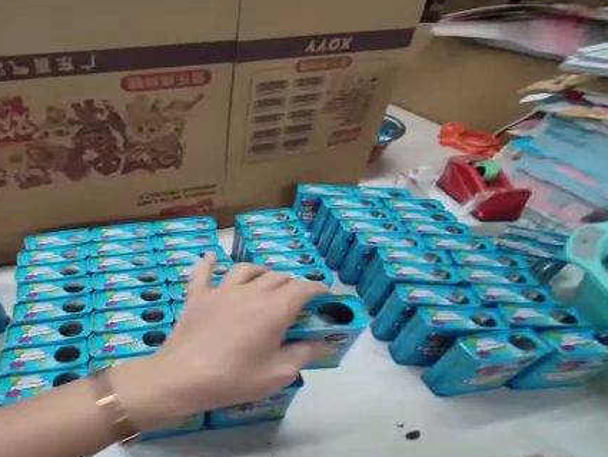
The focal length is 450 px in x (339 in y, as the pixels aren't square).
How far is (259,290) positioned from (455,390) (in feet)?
1.11

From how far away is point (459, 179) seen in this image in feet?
2.78

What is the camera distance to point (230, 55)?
1.787ft

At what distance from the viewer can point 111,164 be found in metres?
0.56

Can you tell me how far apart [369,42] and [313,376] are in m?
0.56

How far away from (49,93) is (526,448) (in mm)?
687

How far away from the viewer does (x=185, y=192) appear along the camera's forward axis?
2.157 ft

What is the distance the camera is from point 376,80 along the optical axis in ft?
2.28

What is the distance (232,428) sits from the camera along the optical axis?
1.414 ft

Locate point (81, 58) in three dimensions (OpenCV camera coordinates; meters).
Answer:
(-0.236, -0.244, 0.452)

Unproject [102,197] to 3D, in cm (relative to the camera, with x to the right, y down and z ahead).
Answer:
(-27.8, -5.9, 58.5)

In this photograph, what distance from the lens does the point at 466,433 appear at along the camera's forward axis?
495 millimetres

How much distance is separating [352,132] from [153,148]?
12.79 inches

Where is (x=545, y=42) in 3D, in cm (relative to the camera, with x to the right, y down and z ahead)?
(44.0, -47.5, 107.7)

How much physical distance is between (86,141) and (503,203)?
62.6 cm

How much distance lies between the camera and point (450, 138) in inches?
47.16

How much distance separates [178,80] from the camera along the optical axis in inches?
20.77

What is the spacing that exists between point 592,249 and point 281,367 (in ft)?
1.53
